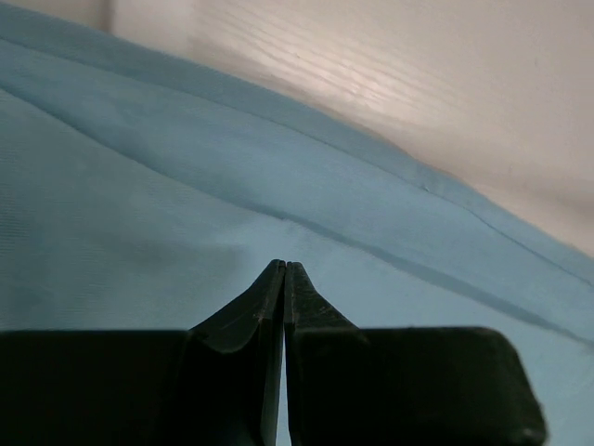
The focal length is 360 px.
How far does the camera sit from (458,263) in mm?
256

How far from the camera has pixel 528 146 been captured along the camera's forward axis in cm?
24.7

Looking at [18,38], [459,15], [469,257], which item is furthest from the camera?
[469,257]

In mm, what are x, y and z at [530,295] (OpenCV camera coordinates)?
(186, 54, 289)

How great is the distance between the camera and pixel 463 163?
9.21 inches

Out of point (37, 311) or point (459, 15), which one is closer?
point (37, 311)

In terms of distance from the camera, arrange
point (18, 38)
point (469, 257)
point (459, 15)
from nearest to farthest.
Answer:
1. point (18, 38)
2. point (459, 15)
3. point (469, 257)

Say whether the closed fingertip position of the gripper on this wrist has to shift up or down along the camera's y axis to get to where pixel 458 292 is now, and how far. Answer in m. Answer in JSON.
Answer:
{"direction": "down", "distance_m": 0.030}

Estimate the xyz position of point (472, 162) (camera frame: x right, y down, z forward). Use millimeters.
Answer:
(113, -43, 236)

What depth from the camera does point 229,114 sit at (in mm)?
182

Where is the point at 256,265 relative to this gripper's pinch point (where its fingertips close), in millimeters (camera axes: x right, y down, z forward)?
(-19, 5, 60)

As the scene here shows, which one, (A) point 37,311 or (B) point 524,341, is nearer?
(A) point 37,311

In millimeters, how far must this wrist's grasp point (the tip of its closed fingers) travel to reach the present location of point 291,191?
64

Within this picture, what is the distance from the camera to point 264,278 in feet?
0.389

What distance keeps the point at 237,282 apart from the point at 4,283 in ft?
0.368

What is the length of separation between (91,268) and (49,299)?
0.025 meters

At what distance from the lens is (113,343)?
0.033 m

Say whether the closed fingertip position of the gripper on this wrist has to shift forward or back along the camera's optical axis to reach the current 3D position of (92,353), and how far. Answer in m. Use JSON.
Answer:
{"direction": "back", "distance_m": 0.117}

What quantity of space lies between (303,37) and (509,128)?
0.150 m

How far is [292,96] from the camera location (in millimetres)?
189

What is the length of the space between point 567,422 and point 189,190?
16.56 inches

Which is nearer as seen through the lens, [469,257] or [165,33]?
[165,33]

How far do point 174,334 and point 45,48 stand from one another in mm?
175

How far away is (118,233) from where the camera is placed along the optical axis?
7.23 inches

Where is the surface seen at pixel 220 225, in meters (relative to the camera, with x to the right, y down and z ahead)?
(-0.043, -0.002, 0.198)

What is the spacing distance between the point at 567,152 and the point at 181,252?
0.897 feet

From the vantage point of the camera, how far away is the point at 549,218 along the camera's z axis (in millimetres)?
273
